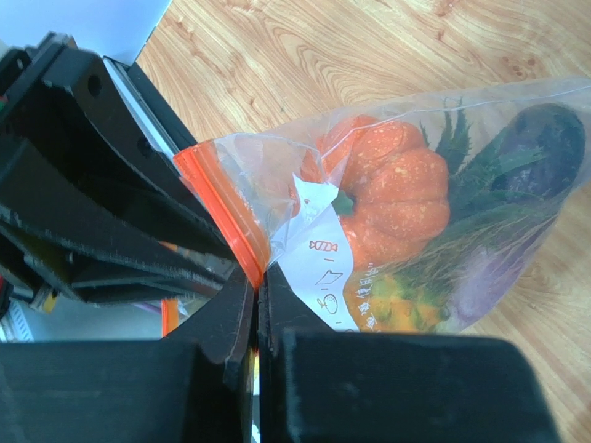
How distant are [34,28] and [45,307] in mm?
516

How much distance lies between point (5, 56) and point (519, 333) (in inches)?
14.87

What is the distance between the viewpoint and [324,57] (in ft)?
1.383

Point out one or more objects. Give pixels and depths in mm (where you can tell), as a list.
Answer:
- orange-red zip strip [224, 199]: 121 mm
- purple eggplant [543, 138]

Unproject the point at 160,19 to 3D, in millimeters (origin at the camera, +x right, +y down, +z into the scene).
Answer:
(-191, -287, 542)

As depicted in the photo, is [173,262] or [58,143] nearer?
[58,143]

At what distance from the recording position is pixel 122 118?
0.480 feet

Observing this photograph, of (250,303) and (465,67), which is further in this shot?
(465,67)

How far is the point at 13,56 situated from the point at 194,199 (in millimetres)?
84

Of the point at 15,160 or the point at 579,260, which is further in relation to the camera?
the point at 579,260

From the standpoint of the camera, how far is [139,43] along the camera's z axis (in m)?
0.612

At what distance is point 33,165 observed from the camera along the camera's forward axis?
0.113 metres

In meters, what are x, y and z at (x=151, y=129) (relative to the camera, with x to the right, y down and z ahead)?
(-0.203, -0.130, 0.541)

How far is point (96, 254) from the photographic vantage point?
0.135 meters

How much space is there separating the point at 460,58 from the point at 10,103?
35.4 centimetres

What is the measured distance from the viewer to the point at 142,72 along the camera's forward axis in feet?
1.891

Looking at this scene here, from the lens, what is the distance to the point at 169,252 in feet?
0.519

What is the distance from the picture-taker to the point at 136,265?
0.147 m
